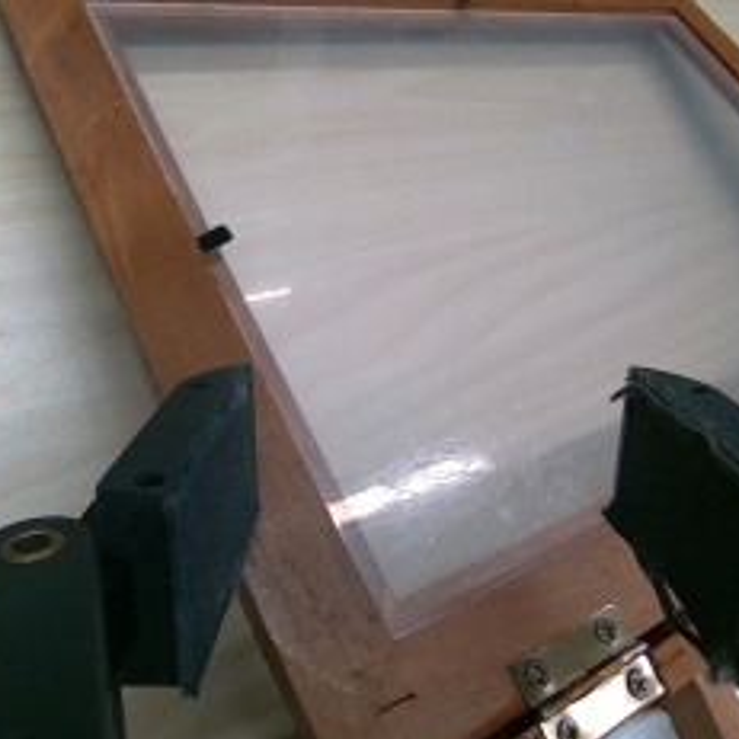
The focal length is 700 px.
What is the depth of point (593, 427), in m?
0.20
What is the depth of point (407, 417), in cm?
17.3
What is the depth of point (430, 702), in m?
0.10
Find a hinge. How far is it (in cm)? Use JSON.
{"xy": [587, 679], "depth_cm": 10.9}
